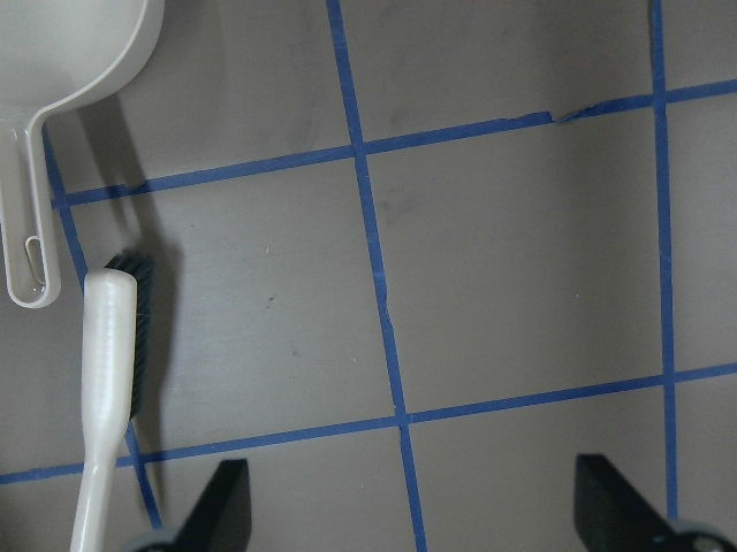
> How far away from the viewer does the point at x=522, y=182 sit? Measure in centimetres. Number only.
42.6
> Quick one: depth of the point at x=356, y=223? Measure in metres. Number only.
0.435
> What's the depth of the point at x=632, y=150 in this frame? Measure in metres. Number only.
0.421
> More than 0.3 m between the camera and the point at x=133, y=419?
yep
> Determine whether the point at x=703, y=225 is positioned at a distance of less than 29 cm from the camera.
nope
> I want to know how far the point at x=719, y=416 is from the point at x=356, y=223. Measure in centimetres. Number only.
36.7
